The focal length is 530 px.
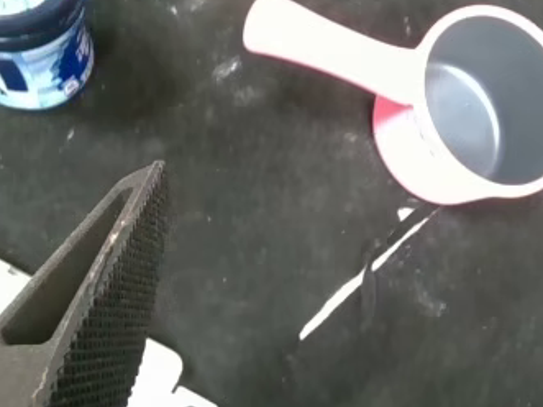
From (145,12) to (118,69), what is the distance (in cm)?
3.0

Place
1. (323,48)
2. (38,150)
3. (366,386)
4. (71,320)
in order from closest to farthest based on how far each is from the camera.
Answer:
(71,320) → (323,48) → (38,150) → (366,386)

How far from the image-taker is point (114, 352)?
9.3 cm

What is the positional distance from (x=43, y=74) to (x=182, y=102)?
0.207ft

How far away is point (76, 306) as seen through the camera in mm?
83

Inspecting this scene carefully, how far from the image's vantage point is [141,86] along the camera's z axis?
239mm

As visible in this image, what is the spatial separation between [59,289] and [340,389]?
182mm

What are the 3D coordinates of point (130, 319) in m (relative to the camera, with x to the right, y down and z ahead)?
(-0.025, 0.021, 0.099)

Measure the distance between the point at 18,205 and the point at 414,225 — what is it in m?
0.178

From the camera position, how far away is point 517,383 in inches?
10.54

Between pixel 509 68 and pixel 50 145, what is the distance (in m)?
0.217

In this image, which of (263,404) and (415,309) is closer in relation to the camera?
(263,404)

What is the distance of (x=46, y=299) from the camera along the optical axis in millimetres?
87

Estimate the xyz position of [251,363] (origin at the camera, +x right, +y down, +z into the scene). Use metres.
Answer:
(-0.008, 0.069, 0.234)

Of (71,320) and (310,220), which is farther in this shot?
(310,220)

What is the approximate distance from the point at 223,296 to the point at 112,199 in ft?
0.442

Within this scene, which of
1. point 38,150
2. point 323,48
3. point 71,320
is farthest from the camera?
point 38,150

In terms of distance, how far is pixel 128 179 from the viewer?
114 millimetres

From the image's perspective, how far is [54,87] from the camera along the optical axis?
0.211m

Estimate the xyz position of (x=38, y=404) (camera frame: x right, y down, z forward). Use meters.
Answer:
(-0.029, 0.025, 0.070)

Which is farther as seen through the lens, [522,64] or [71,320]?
[522,64]

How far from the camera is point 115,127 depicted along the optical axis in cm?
23.3

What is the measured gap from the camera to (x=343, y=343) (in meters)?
0.246
